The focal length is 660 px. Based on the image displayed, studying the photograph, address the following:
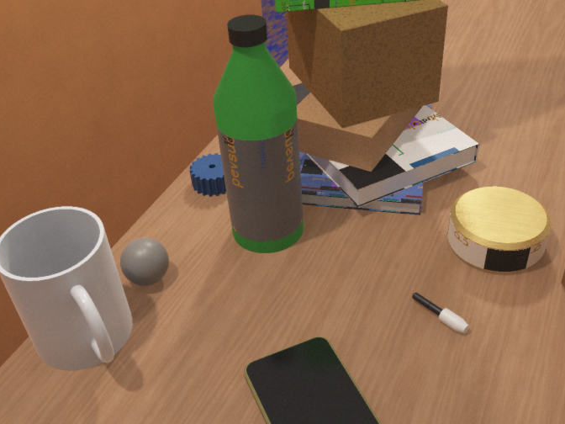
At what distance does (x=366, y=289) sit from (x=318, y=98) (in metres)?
0.208

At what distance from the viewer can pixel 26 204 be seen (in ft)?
3.203

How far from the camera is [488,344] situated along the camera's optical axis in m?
0.520

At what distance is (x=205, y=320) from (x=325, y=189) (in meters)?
0.187

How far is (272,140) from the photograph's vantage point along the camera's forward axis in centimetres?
53.8

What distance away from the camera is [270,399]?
484 mm

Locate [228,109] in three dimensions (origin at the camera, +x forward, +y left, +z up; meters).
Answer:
(0.526, 0.043, 0.081)

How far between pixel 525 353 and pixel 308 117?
29.2cm

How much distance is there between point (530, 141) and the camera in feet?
2.375

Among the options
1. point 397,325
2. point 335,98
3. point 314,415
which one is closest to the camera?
point 314,415

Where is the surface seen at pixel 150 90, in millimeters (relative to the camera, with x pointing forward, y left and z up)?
(1197, 239, 221)

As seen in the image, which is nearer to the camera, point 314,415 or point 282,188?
point 314,415

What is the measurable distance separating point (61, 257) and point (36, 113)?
1.555 ft

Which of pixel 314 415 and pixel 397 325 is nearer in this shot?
pixel 314 415

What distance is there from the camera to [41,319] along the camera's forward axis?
48.6cm

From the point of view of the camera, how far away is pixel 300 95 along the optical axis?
2.492 feet

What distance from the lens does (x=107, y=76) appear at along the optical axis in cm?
107.7
